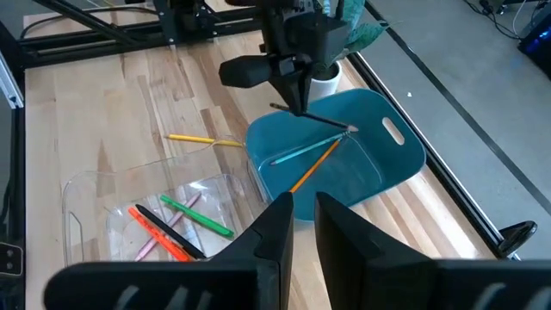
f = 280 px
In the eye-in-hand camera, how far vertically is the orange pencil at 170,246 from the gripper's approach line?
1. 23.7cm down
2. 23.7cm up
1
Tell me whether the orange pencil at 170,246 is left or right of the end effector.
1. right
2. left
2
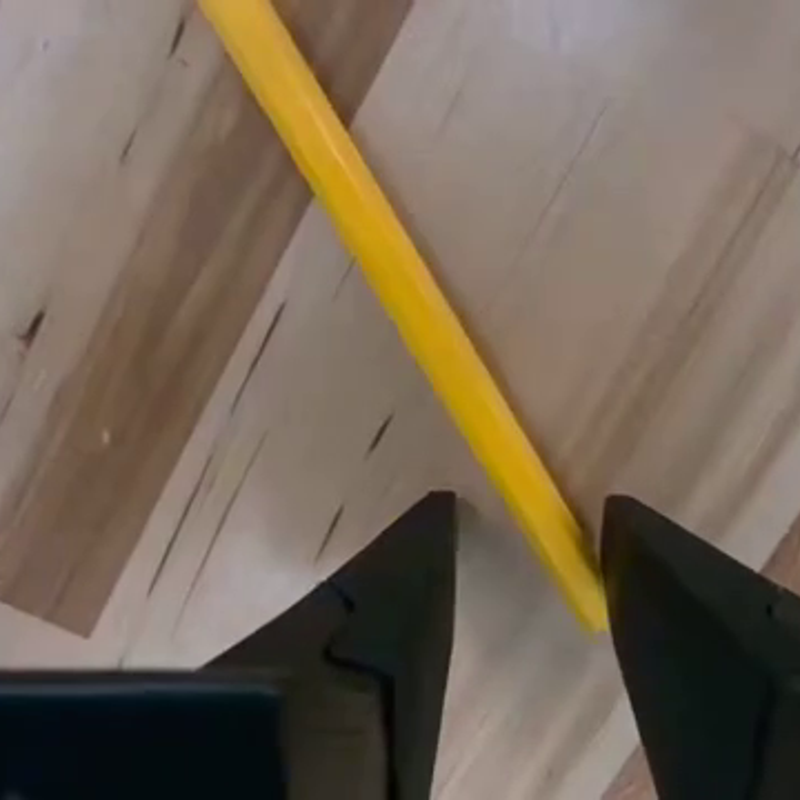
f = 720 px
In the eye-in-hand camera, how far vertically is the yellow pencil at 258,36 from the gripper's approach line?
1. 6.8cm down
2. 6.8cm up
2
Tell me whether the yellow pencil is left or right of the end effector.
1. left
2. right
1
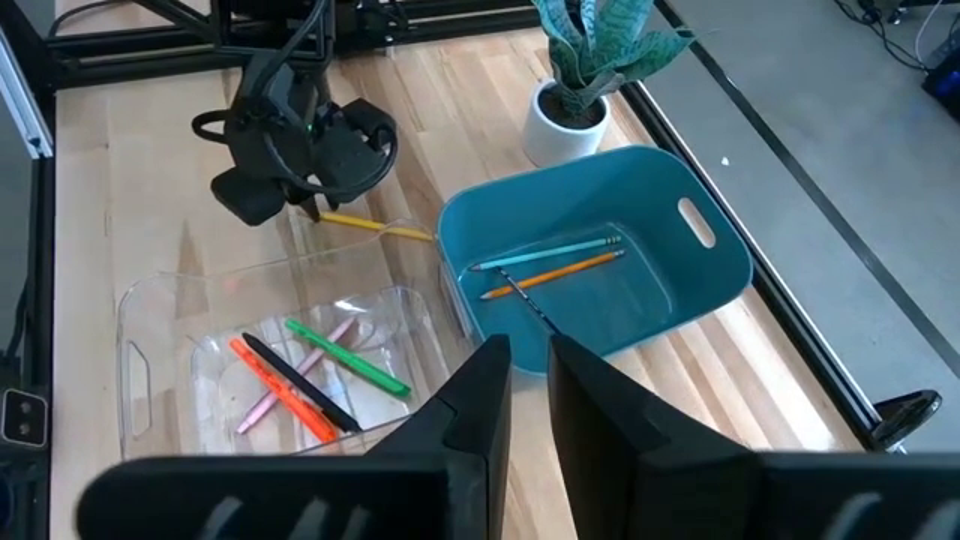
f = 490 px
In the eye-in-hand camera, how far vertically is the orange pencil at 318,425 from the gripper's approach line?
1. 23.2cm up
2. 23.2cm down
2
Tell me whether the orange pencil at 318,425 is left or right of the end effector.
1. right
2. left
2
